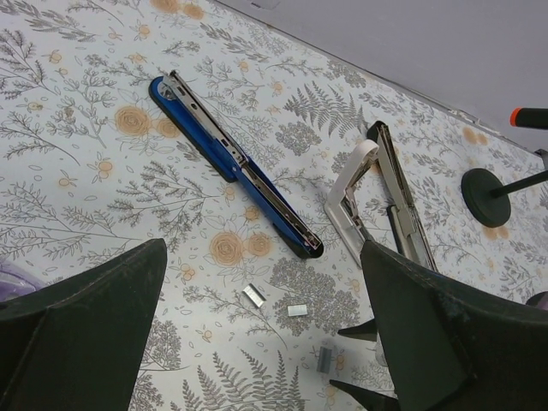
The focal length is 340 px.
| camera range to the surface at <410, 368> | 10.1 cm. |
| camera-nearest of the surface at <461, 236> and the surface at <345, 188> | The surface at <345, 188>. |
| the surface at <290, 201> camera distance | 43.9 cm. |
